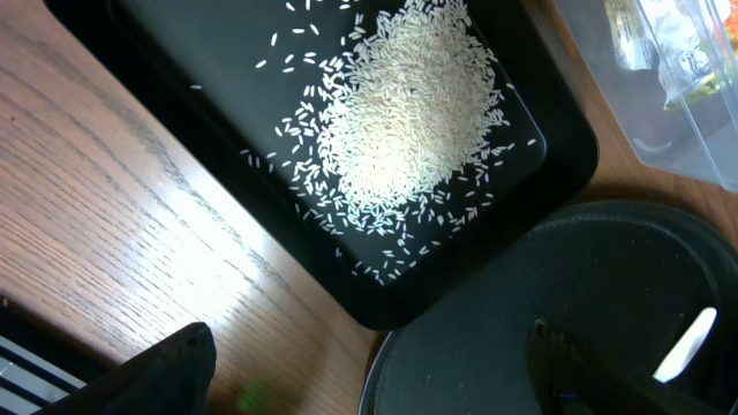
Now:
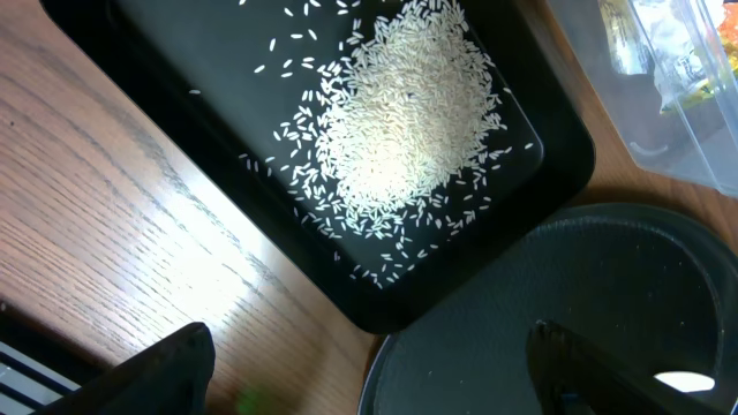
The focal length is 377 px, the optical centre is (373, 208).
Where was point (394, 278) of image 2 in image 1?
[396, 274]
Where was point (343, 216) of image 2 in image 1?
[344, 212]
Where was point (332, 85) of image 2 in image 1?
[334, 81]
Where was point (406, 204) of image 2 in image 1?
[408, 200]
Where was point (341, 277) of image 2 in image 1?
[343, 273]
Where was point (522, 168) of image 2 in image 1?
[525, 165]
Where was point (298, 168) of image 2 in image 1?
[299, 164]
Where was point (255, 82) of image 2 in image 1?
[256, 77]
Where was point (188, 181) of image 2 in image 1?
[189, 177]
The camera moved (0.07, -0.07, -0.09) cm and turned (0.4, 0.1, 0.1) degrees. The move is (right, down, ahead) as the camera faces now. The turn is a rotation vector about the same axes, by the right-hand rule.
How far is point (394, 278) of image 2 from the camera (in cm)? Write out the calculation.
In image 1: (396, 274)
Lens distortion: small
Without the rotation = (396, 274) rotated by (-0.4, -0.1, -0.1) degrees = (395, 277)
Disparity in x = 395 - 394 = 1 px, too small to triangulate
Depth by eye ≈ 28.2 cm
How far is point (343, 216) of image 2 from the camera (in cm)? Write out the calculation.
In image 1: (344, 212)
Lens distortion: small
Without the rotation = (344, 212) rotated by (-0.4, -0.1, -0.1) degrees = (343, 215)
Disparity in y = 215 - 216 = -1 px, too small to triangulate
Depth by eye ≈ 26.2 cm
